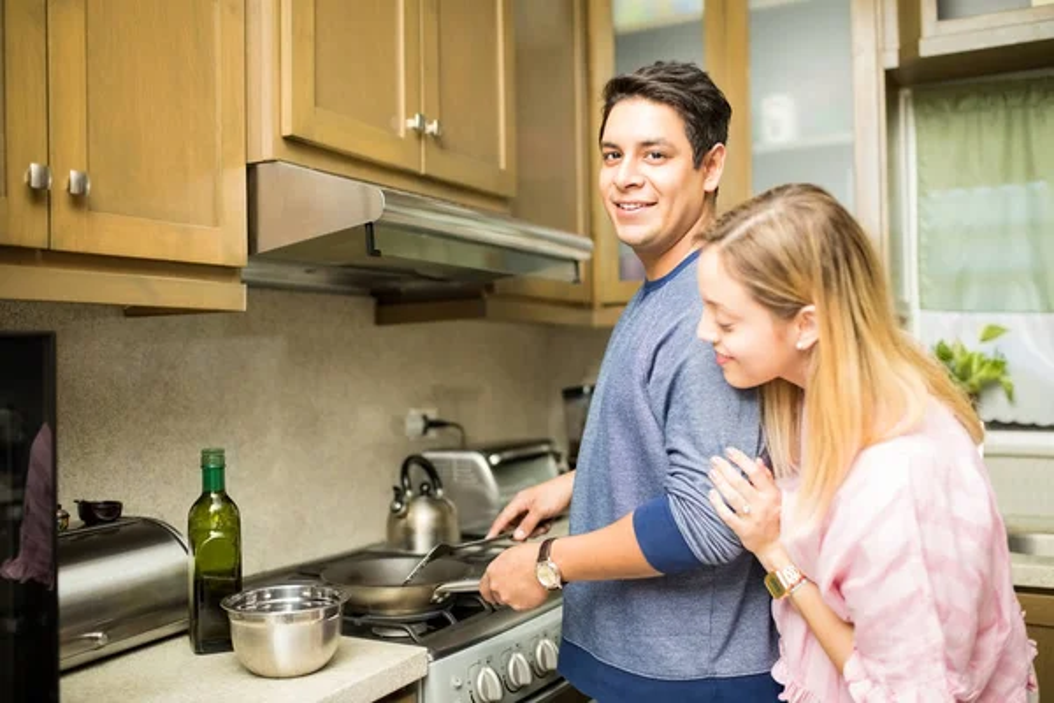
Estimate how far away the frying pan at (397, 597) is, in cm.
164.3
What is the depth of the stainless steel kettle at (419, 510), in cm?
210.5
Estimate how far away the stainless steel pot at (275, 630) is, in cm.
134.0
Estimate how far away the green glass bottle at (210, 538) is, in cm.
153.1
